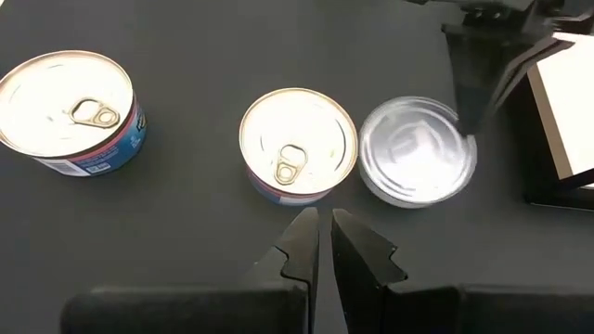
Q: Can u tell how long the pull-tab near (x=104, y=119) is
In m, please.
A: 0.032 meters
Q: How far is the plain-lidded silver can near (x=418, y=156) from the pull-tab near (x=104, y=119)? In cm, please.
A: 22.6 centimeters
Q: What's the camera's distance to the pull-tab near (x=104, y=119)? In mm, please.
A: 202 millimeters
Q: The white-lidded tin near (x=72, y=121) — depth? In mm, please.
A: 198 millimeters
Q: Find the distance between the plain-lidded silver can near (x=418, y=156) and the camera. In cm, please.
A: 23.1 centimeters
